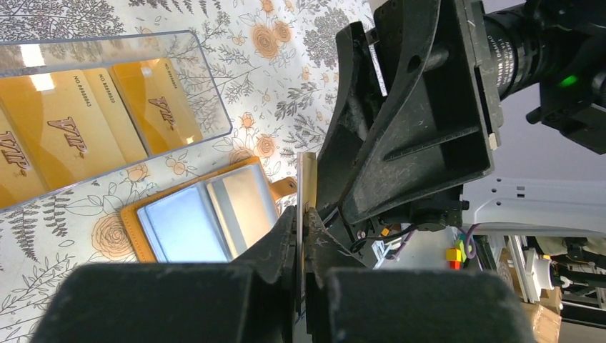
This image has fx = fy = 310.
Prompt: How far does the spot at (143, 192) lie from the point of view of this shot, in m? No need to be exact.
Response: 0.28m

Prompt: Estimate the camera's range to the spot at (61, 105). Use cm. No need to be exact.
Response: 23cm

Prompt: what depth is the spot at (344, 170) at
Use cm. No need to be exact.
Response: 19cm

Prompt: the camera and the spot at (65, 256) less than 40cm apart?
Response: Yes

